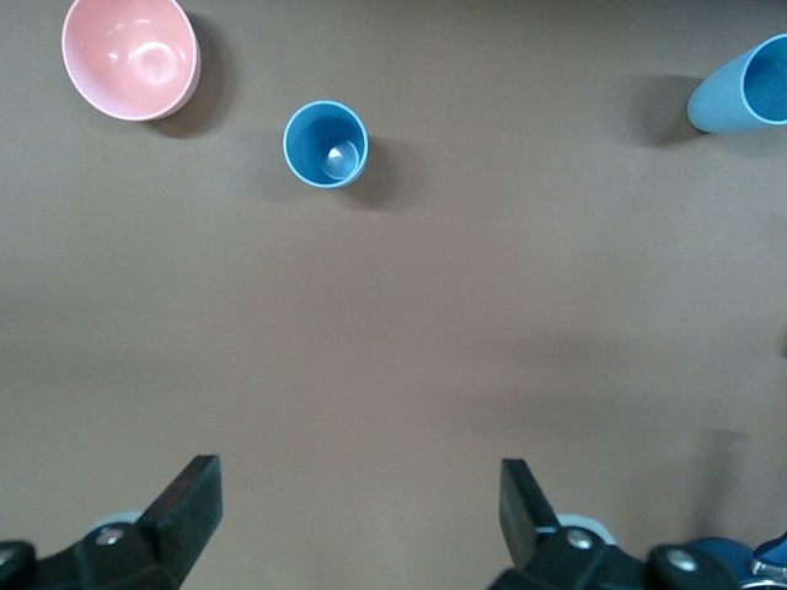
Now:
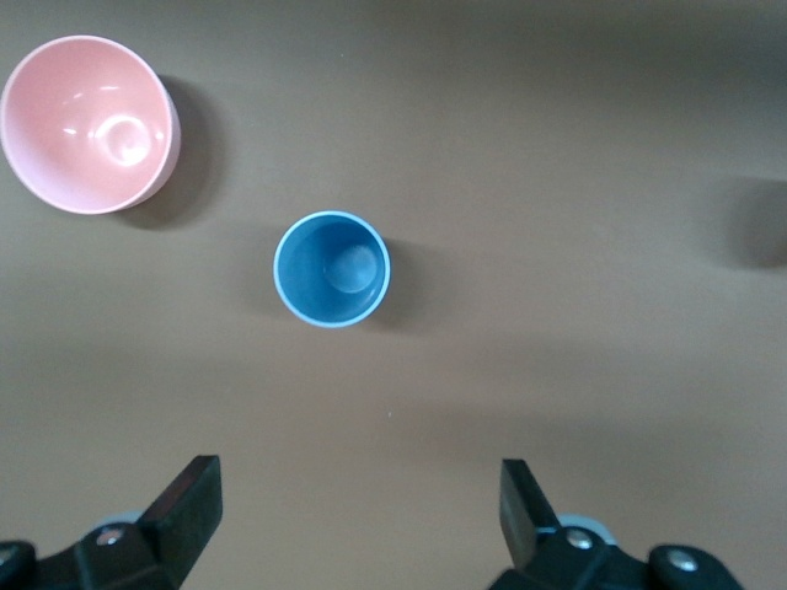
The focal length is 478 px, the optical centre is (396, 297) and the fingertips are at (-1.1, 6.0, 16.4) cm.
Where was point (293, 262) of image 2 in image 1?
[297, 144]
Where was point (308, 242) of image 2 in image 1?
[307, 132]
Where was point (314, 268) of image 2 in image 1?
[311, 154]
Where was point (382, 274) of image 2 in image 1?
[363, 151]
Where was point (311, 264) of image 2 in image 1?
[310, 151]
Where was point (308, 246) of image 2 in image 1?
[307, 135]
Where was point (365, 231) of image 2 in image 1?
[350, 119]
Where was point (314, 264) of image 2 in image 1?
[311, 151]
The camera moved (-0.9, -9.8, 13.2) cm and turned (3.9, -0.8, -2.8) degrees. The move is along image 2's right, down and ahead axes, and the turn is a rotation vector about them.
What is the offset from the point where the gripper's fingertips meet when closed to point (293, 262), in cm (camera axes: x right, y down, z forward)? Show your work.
Match in image 1: (297, 144)
Lens distortion: small
With the camera's turn undone = (297, 144) rotated by (-3.9, 0.8, 2.8) degrees = (312, 175)
Shift in y = 175 - 262 = -87 px
Pixels from centre = 175 - 297 = -122 px
Depth = (focal length * move down - pixels from centre * move ahead) / shift = (478 * (-9.8) - (-122) * 13.2) / (-87) = (-4684.4 - (-1610.4)) / (-87) = -3074 / (-87) = 35.3 cm
Right of the camera = (x - centre x) * depth / focal length = (293 - 396) * 35.3 / 478 = -7.6 cm
Down from the camera = (y - centre y) * depth / focal length = (262 - 297) * 35.3 / 478 = -2.6 cm
Offset = (right, down, depth) - fingertips = (-7.6, -2.6, 35.3) - (-1.1, 6.0, 16.4) = (-6.5, -8.6, 18.9) cm
Would closing now pinch that exact spot? no
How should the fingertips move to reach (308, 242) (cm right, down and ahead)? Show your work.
Match in image 1: (307, 132)
Lens distortion: small
With the camera's turn undone = (307, 132) rotated by (-3.9, 0.8, 2.8) degrees = (323, 164)
Shift in y = 164 - 242 = -78 px
Pixels from centre = 164 - 297 = -133 px
Depth = (focal length * move down - pixels from centre * move ahead) / shift = (478 * (-9.8) - (-133) * 13.2) / (-78) = (-4684.4 - (-1755.6)) / (-78) = -2928.8 / (-78) = 37.5 cm
Right of the camera = (x - centre x) * depth / focal length = (308 - 396) * 37.5 / 478 = -6.9 cm
Down from the camera = (y - centre y) * depth / focal length = (242 - 297) * 37.5 / 478 = -4.3 cm
Offset = (right, down, depth) - fingertips = (-6.9, -4.3, 37.5) - (-1.1, 6.0, 16.4) = (-5.8, -10.3, 21.1) cm
Would closing now pinch that exact spot? no
